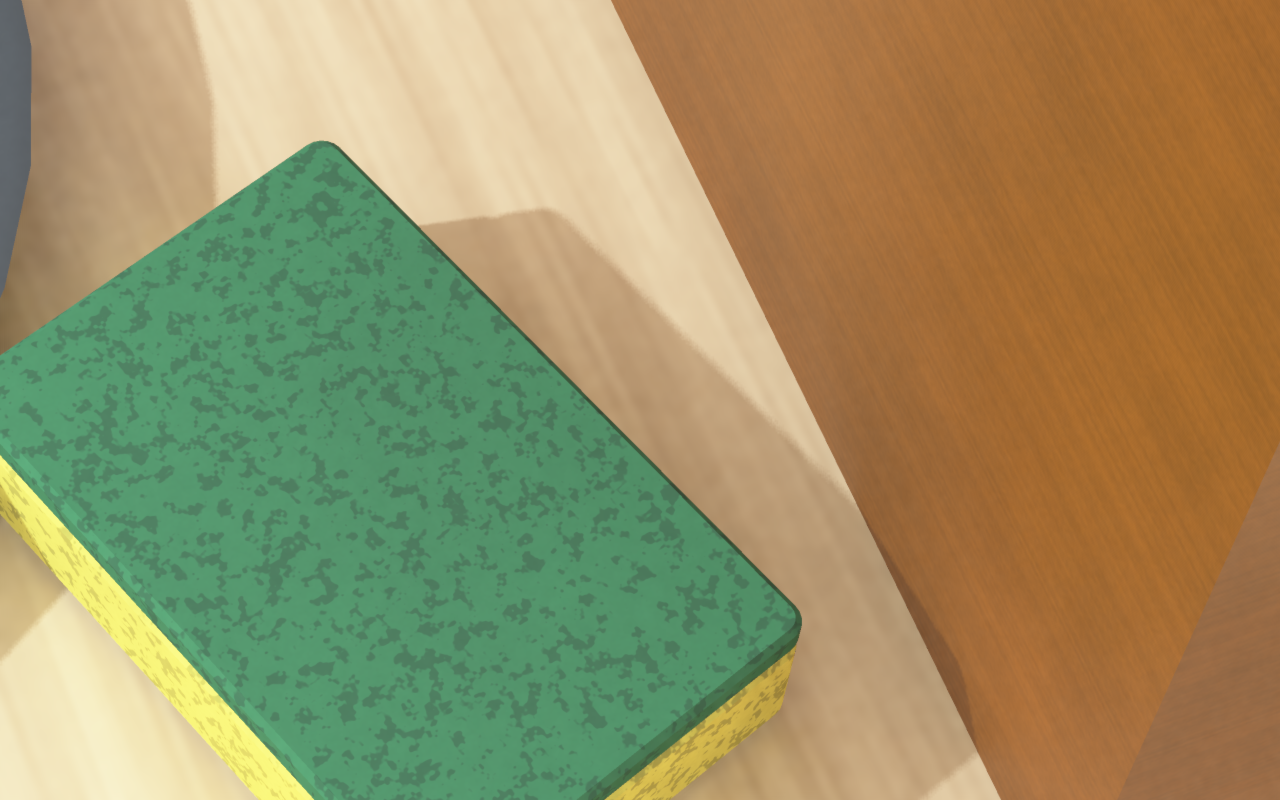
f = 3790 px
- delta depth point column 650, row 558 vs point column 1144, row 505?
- Approximately 6.9 centimetres.
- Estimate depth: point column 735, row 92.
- Approximately 55.5 centimetres.
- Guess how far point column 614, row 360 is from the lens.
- Approximately 56.9 centimetres.
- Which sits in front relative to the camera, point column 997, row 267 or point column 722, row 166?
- Point column 997, row 267.
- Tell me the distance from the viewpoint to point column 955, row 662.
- Approximately 53.9 centimetres.
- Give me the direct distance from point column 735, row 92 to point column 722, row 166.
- Approximately 2.0 centimetres.
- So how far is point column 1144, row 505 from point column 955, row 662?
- Approximately 9.1 centimetres.
